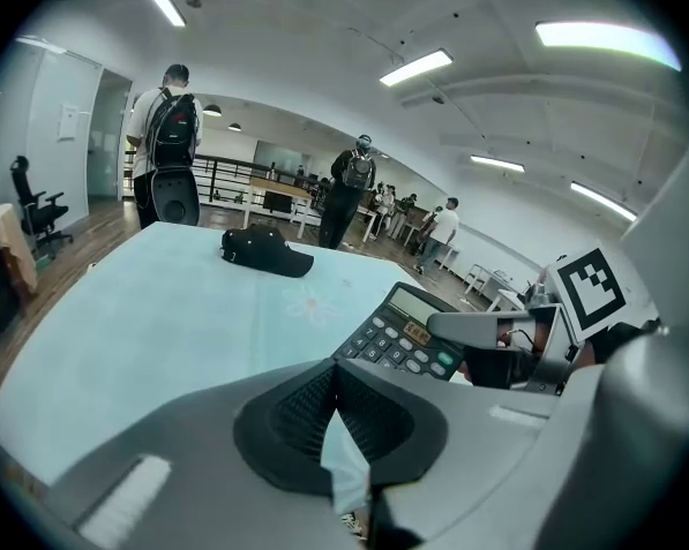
Q: Need depth of the calculator at (412,332) from the camera. Answer in m.
A: 0.21
Q: Depth of the spot at (221,340) from the viewer, in m?
A: 0.24
Q: Please compute the straight-line distance between the spot at (491,216) and the calculator at (412,332). Answer in m.
A: 5.24
Q: Based on this photo, what's the distance between the spot at (233,248) and the spot at (221,340), in m?
A: 0.28
Q: How far into the scene is the spot at (426,202), counting from the camera, in m?
A: 5.14
